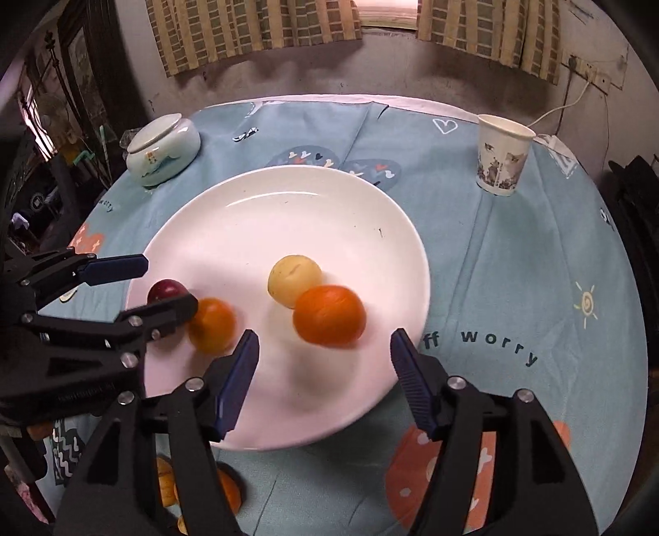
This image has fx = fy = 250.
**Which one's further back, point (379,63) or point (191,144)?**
point (379,63)

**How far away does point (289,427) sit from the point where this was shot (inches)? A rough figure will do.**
roughly 5 inches

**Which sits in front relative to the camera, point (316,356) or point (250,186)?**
point (316,356)

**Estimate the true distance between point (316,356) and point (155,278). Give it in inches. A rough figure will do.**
roughly 7 inches

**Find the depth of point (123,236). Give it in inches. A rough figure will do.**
roughly 10 inches

